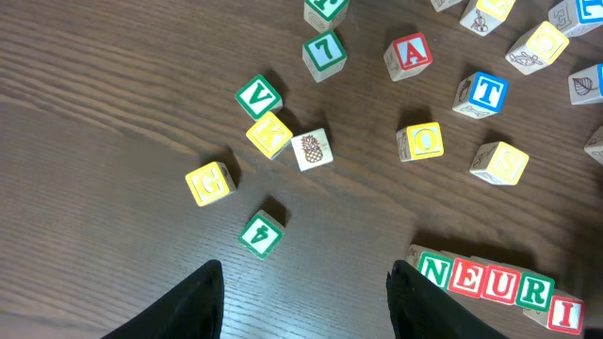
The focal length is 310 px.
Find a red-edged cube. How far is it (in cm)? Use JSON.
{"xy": [407, 56], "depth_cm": 26.9}
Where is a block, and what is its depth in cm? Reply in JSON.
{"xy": [534, 52], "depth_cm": 27.2}
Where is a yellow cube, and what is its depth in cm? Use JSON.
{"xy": [268, 133], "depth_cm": 26.5}
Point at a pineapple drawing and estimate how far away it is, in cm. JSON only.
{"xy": [311, 146], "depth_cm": 26.5}
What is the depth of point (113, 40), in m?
0.295
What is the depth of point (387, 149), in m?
0.297
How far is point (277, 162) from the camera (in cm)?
29.5
